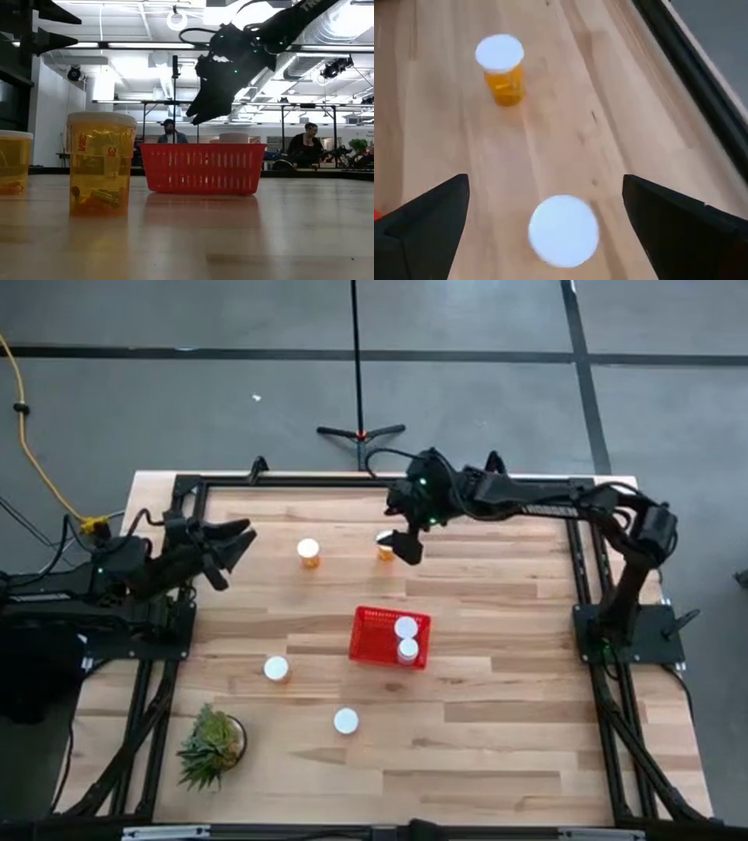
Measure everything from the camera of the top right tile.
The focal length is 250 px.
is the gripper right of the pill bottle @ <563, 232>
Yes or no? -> No
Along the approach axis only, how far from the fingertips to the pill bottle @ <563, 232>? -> About 3.6 centimeters along the axis.
